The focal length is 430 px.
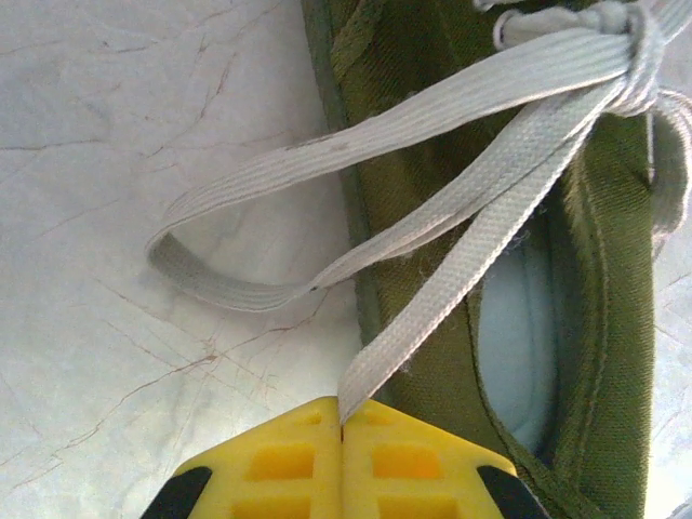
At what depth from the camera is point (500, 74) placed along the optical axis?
69 mm

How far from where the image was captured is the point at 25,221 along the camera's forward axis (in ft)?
0.359

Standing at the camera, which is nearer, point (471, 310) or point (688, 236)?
point (471, 310)

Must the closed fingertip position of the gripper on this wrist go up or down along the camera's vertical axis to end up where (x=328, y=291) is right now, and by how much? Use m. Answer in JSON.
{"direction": "up", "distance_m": 0.026}

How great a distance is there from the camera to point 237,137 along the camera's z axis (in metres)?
0.125

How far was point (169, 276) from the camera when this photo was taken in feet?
0.394

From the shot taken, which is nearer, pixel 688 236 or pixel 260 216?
pixel 260 216

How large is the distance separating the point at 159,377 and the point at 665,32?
13.6 centimetres

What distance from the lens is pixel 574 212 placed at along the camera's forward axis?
0.348ft

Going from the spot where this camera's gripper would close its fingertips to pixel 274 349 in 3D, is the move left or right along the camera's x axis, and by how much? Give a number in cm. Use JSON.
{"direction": "left", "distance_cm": 2.1}

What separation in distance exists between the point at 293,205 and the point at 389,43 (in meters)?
0.053

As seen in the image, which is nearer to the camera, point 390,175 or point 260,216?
point 390,175

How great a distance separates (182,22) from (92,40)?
24 millimetres

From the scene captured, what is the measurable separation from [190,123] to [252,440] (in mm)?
90

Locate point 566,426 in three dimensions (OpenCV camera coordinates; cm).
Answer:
(6.2, 4.5, 11.5)

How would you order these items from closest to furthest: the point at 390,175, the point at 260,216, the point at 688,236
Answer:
the point at 390,175 < the point at 260,216 < the point at 688,236

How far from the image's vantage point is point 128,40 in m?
0.115

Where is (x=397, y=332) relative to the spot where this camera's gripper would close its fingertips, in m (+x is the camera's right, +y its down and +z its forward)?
(0.010, -0.022, -0.016)

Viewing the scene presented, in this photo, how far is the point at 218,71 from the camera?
123 millimetres

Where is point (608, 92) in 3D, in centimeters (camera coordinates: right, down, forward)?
(4.3, -2.7, 6.7)

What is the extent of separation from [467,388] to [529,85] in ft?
0.240

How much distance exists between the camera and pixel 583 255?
0.356 ft

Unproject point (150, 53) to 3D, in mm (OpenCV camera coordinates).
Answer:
(-53, -58, 117)

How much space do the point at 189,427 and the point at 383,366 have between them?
74 mm

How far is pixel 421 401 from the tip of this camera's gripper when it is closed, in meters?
0.025

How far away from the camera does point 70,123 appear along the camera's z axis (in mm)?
112

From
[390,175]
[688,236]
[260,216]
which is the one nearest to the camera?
[390,175]
